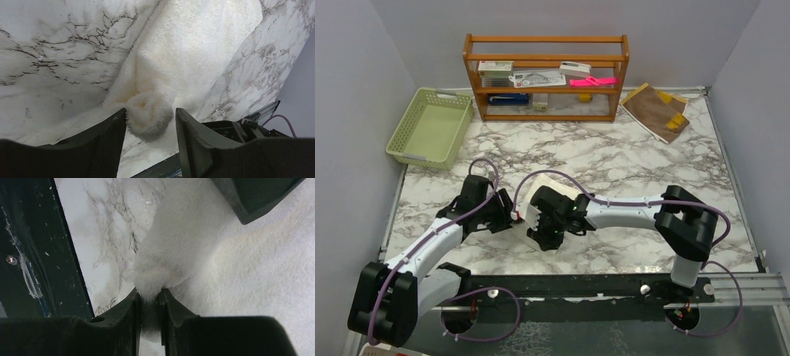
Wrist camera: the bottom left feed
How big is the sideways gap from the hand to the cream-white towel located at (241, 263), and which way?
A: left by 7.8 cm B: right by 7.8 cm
B
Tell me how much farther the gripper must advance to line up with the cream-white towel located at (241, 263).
0.9 cm
